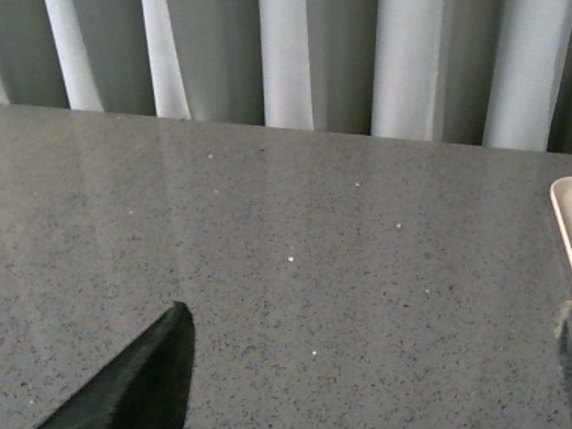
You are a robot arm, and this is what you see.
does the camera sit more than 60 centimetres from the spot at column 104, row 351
No
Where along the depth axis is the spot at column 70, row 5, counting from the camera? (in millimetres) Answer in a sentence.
The spot at column 70, row 5 has a depth from the camera of 679 millimetres.
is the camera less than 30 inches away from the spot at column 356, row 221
Yes
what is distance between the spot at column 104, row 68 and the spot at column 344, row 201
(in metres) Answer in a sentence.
From the spot at column 104, row 68 to the spot at column 344, row 201 it is 0.359 metres.
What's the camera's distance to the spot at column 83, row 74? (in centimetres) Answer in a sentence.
The spot at column 83, row 74 is at a depth of 74.5 centimetres.
